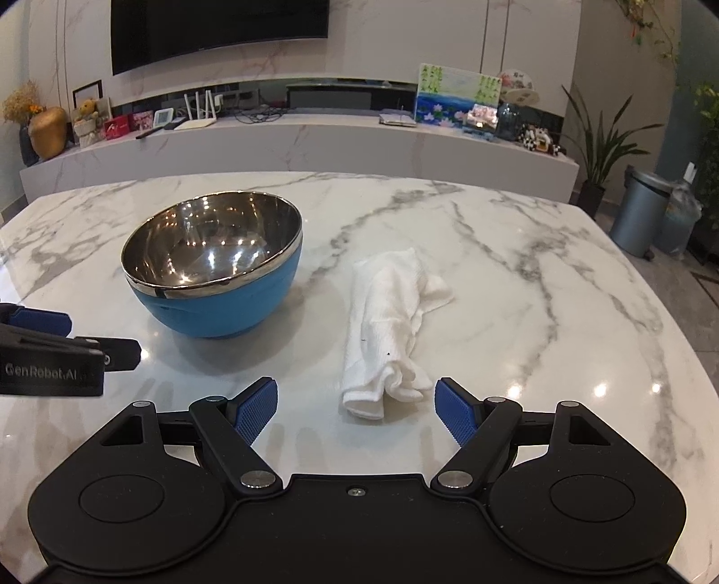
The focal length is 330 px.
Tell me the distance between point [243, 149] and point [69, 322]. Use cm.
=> 128.9 cm
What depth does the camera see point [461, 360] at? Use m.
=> 0.216 m
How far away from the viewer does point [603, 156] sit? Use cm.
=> 113.1 cm
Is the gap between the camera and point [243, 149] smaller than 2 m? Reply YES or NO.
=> YES
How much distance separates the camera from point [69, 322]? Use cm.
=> 17.4 cm
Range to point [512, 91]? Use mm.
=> 1130 mm
